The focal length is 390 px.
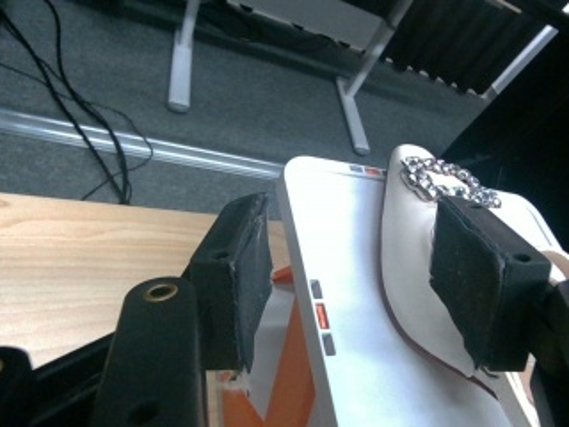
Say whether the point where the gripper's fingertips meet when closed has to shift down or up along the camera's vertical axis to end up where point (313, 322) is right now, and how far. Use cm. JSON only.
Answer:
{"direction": "down", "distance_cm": 4.7}

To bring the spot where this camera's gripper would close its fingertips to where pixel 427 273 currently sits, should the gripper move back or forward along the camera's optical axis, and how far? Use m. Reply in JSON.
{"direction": "forward", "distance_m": 0.061}

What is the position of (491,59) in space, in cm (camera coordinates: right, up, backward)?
(131.2, 97.5, -233.2)

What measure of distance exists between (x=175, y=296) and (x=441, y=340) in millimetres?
133

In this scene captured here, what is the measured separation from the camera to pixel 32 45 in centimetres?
131.8

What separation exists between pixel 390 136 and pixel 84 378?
1.897m

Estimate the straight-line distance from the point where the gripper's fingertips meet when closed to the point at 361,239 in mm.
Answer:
104

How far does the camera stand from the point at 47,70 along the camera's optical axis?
1273mm

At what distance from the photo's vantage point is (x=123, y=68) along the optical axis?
4.636 ft

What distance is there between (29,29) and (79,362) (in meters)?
1.653

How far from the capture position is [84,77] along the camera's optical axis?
51.66 inches

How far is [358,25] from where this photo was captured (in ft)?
5.408

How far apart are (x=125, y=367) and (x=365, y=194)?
195 millimetres

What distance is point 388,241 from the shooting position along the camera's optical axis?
0.199 m

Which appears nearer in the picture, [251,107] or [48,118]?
[48,118]

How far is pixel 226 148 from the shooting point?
136.4cm

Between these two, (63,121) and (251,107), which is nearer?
(63,121)

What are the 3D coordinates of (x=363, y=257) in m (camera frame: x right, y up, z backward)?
(0.042, -0.023, -0.203)

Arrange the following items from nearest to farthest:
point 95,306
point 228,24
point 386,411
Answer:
point 386,411 → point 95,306 → point 228,24

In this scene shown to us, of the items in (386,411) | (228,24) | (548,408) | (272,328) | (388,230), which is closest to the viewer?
(548,408)

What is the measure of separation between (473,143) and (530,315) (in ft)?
5.477

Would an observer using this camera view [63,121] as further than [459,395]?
Yes

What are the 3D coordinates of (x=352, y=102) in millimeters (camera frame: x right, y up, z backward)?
(326, 526, -1806)

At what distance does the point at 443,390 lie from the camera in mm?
171

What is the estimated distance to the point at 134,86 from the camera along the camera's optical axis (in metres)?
1.376

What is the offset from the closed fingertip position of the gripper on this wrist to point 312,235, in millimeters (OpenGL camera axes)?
(-5, -9, -88)
